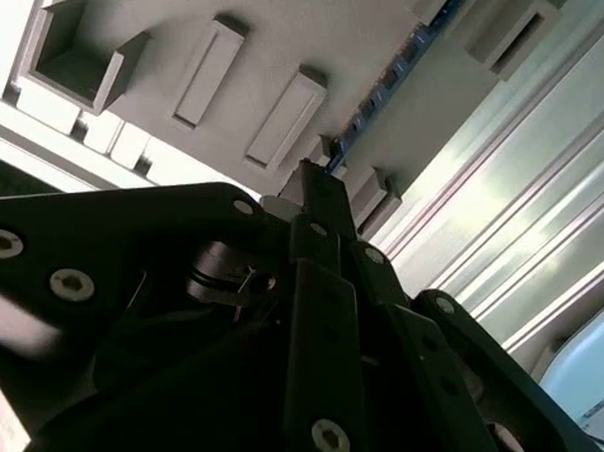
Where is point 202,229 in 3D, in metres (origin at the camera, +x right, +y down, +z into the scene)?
(-0.021, 0.001, 0.105)

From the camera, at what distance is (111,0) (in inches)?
9.31

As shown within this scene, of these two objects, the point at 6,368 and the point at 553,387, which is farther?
the point at 553,387

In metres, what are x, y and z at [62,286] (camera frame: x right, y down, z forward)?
(-0.036, 0.009, 0.073)

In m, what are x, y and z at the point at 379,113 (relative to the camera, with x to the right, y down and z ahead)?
(0.040, -0.059, 0.266)

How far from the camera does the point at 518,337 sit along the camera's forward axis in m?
0.355

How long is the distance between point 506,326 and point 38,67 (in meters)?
0.322

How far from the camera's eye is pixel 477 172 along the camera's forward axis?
29.1 cm

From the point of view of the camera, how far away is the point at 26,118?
10.83 inches

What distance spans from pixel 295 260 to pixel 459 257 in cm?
23.9

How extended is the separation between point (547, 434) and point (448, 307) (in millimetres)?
36

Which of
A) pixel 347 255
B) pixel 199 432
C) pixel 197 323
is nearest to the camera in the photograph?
pixel 199 432

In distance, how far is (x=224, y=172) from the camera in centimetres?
28.4

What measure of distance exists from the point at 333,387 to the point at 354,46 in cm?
20.8

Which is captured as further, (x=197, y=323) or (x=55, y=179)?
(x=55, y=179)

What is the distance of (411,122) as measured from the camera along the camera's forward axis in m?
0.269

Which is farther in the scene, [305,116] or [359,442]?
[305,116]

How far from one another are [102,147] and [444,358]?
0.247m

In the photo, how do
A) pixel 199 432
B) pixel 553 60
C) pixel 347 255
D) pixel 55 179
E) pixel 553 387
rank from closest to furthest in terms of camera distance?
pixel 199 432, pixel 347 255, pixel 553 60, pixel 55 179, pixel 553 387

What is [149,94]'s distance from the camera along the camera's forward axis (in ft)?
0.855

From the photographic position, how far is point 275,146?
267 mm

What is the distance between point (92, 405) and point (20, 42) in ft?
0.828

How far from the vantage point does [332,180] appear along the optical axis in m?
0.159
